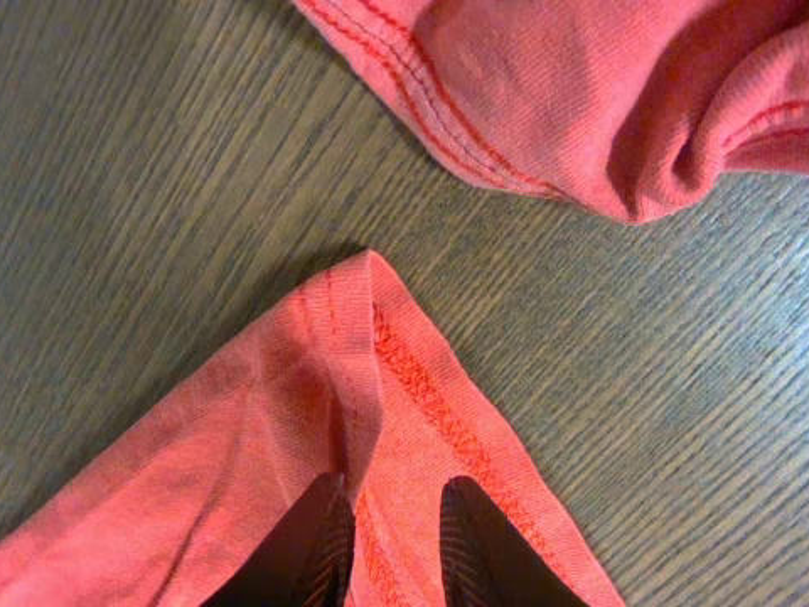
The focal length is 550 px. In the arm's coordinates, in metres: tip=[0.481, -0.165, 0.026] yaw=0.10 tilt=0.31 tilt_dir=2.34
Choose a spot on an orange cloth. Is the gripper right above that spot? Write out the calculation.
Orange cloth: pixel (334, 393)
Spot straight below the gripper: (414, 438)
Offset right in the image ≈ -0.018 m
Offset up in the image ≈ 0.009 m
Image right, in the arm's axes = (cos(yaw), sin(yaw)) = (cos(0.10), sin(0.10)) = (0.995, 0.100)
Image up, in the arm's axes = (-sin(yaw), cos(yaw)) = (-0.100, 0.995)
Move = offset right * image right + offset up * image up = -0.018 * (0.995, 0.100) + 0.009 * (-0.100, 0.995) = (-0.019, 0.007) m
Target = tip + move = (0.481, -0.165) + (-0.019, 0.007) = (0.462, -0.158) m
Length of the move = sqrt((-0.019)^2 + 0.007^2) = 0.02025 m
Lined up (within 0.02 m)? 0.02025 >= 0.02, so no
